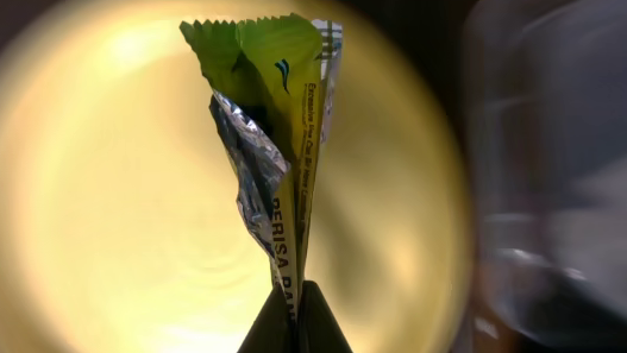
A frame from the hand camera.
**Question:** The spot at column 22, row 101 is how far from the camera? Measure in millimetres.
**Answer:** I'd estimate 137 millimetres.

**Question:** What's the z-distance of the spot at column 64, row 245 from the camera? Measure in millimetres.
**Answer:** Its depth is about 153 millimetres.

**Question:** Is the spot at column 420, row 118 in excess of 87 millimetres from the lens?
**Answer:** Yes

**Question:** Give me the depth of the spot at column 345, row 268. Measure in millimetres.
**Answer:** The depth is 154 millimetres.

